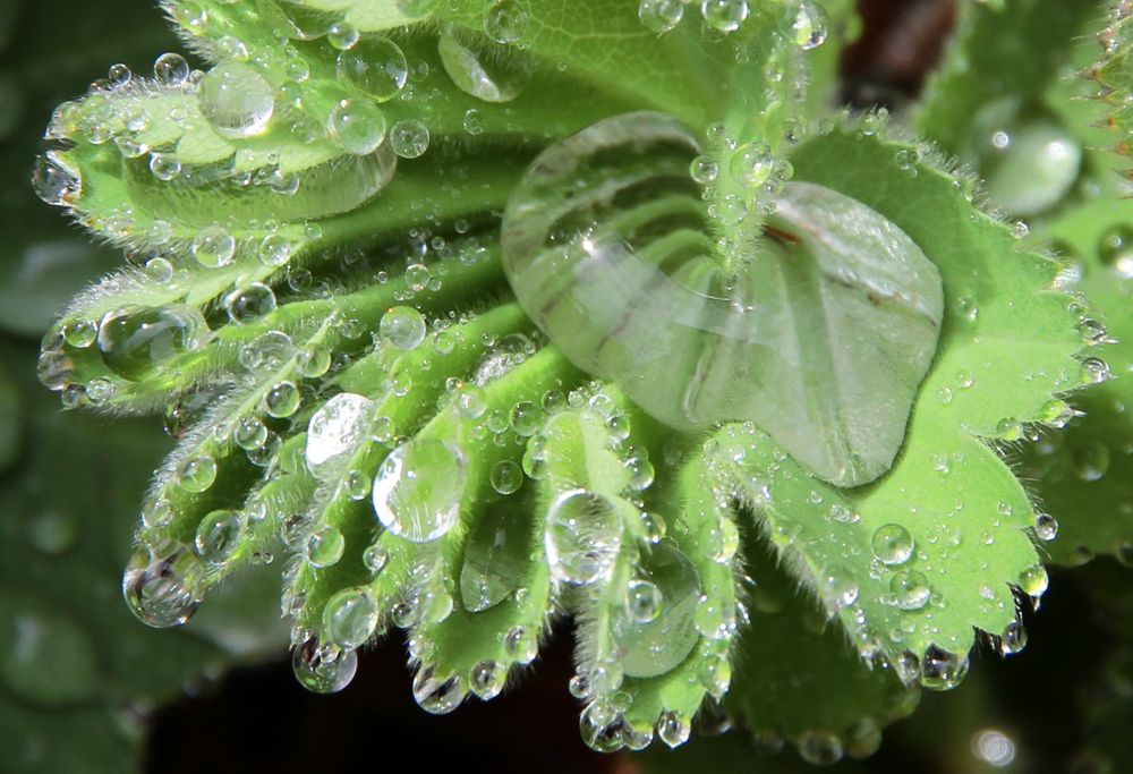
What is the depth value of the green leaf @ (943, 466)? 5.6cm
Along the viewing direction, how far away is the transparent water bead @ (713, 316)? 5.5cm
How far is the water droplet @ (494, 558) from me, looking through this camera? 5.5cm
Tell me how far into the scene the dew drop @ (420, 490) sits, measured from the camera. 5.3cm
